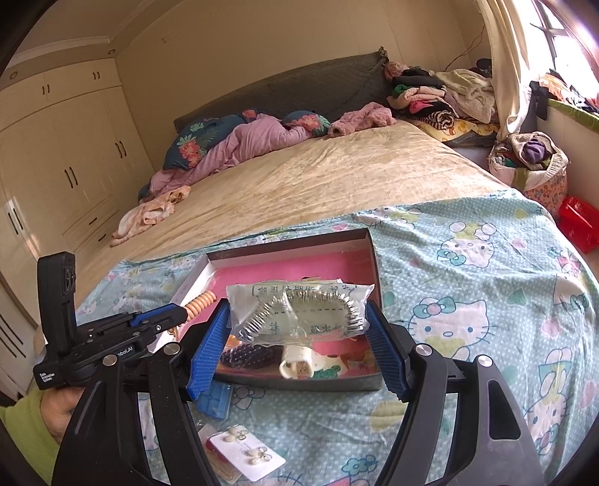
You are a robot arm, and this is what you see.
What's the camera depth reading for the surface at (227, 326)?
10.2 cm.
I'd like the distance from the camera to the surface at (312, 223).
46.0 cm.
What's the distance from my viewpoint to the surface at (278, 117)?
170.2 cm.
Which sits further from the lens, the surface at (385, 109) or the surface at (184, 117)?
The surface at (184, 117).
what is distance between the surface at (312, 223) and the surface at (278, 117)
162.1 cm.
Estimate the distance from the camera to the surface at (379, 240).
35.8 cm.
Where along the depth axis is the surface at (296, 151), counting from the camera?
117.9 cm.
